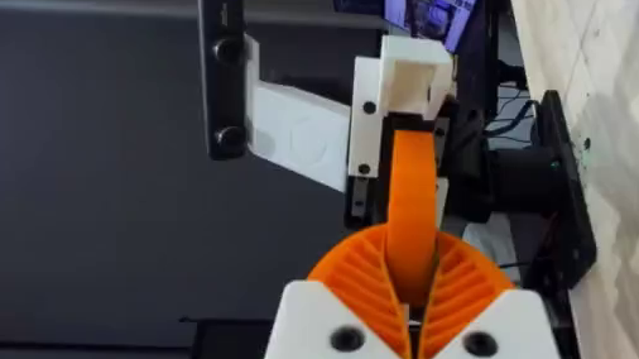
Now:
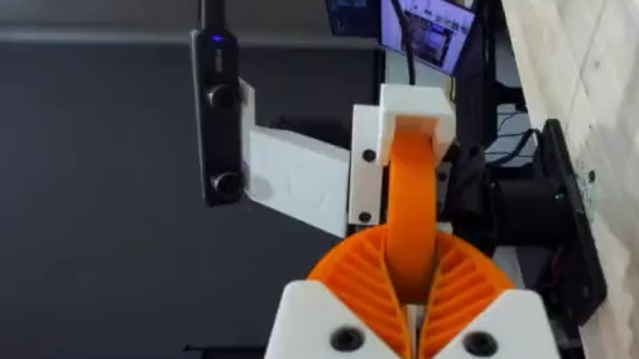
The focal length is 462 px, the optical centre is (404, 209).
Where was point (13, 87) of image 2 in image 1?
[9, 55]
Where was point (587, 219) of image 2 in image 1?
[581, 185]
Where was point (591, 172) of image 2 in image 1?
[587, 140]
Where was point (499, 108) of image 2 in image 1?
[500, 88]
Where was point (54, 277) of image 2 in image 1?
[52, 247]
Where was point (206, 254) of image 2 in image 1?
[203, 229]
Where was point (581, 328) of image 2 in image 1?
[571, 291]
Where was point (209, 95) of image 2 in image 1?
[214, 49]
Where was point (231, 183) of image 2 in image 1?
[235, 137]
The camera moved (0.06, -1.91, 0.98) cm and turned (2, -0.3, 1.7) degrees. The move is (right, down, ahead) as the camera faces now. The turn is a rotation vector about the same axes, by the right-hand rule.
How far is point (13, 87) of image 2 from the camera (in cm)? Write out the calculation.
Match in image 1: (9, 55)
Lens distortion: small
With the camera's turn undone = (9, 55) rotated by (-2, 0.3, -1.7) degrees = (13, 85)
Parallax in y = 85 - 87 = -2 px, too small to triangulate
Depth ≈ 310.0 cm
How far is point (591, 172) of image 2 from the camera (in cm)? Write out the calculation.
Match in image 1: (587, 140)
Lens distortion: small
With the camera's turn undone = (587, 140) rotated by (-2, 0.3, -1.7) degrees = (587, 151)
Parallax in y = 151 - 172 = -21 px
Pixels from centre = 151 - 209 = -58 px
Depth = (focal length · move down - pixels from centre · move ahead) / parallax = (462 · (-1.91) - (-58) · 0.98) / (-21) = (-882.42 - (-56.84)) / (-21) = -825.58 / (-21) = 39.3 cm
